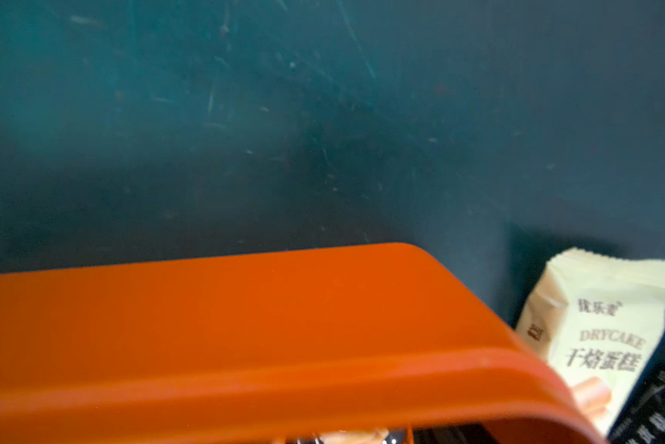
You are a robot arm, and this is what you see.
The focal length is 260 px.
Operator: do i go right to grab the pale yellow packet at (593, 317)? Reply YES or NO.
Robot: YES.
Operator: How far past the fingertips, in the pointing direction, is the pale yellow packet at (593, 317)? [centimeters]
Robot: Approx. 0.6 cm.
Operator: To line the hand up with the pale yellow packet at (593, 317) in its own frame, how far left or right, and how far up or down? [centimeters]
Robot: 8.9 cm to the right, then 2.1 cm up.
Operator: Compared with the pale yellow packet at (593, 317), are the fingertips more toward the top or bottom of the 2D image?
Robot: Bottom.
